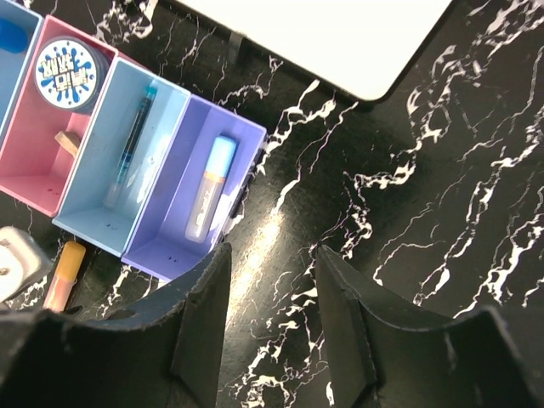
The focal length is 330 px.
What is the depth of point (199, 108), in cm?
31.9
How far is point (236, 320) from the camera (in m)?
0.393
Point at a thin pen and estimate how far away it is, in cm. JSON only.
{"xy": [132, 140], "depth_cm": 36.3}
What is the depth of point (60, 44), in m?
0.293
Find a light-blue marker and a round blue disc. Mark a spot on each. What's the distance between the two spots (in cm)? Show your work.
Light-blue marker: pixel (210, 188), depth ≈ 35.3 cm
Round blue disc: pixel (68, 72), depth ≈ 29.5 cm
Gap in the image plane ≈ 15.4 cm
Depth gap = 35.3 - 29.5 = 5.8 cm
Straight-line distance = sqrt(gap in the image plane^2 + depth gap^2) = sqrt(15.4^2 + 5.8^2) = 16.5 cm
